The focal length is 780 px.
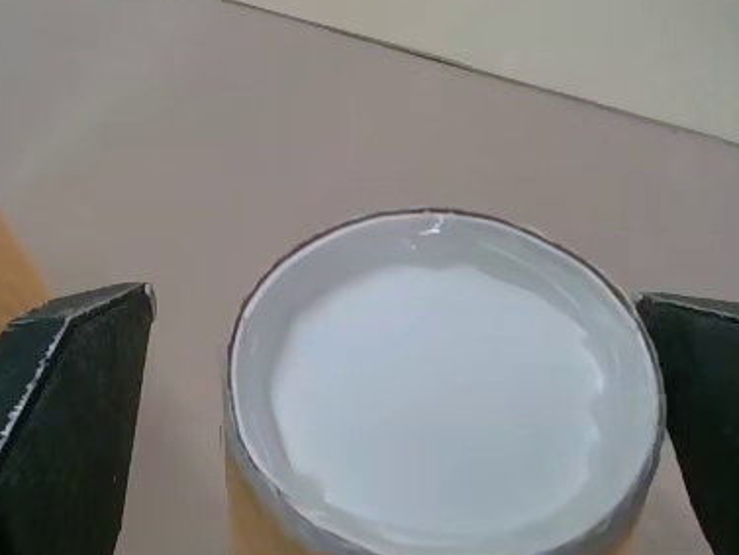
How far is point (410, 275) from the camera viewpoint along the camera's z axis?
0.098 meters

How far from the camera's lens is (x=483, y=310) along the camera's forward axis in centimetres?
9.4

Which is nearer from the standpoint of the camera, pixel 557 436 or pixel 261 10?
pixel 557 436

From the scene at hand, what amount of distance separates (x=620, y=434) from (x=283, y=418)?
0.035m

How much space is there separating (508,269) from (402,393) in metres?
0.023

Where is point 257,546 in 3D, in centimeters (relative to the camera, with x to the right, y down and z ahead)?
(-1.2, 2.9, 8.4)

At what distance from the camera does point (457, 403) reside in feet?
0.281

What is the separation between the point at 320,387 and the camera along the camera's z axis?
8.6 cm

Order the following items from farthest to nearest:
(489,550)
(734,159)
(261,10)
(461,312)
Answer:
(261,10), (734,159), (461,312), (489,550)

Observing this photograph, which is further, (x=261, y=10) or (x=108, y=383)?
(x=261, y=10)

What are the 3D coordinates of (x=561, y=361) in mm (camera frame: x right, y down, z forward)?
(22, 9, 89)

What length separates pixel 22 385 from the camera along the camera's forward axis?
0.215 feet

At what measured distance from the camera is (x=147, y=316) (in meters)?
0.101

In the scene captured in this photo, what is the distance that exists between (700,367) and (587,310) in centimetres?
1.4

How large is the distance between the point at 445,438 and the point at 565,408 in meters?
0.013

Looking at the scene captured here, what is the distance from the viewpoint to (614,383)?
0.086 metres

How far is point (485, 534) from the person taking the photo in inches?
2.96

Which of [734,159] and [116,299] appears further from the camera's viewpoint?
[734,159]

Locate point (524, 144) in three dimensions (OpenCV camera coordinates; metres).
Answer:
(0.051, -0.044, 0.257)

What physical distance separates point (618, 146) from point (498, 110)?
41 mm

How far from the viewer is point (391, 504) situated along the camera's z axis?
7.7cm

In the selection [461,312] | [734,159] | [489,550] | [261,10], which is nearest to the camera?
[489,550]

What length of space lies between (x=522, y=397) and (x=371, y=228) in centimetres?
2.9
